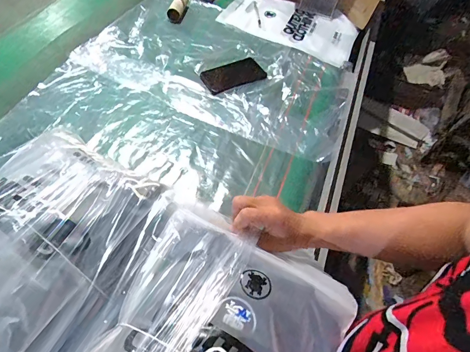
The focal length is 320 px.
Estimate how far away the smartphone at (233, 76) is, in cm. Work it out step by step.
Edge pixels: (204, 84), (260, 66)
Real size parallel to the image plane ≈ 15.1 cm
Size in pixels = √((260 − 204)² + (84 − 66)²) = 59 px
Distance = focal length × real size ÷ size in pixels = 320 × 15.1 ÷ 59 = 81.9 cm
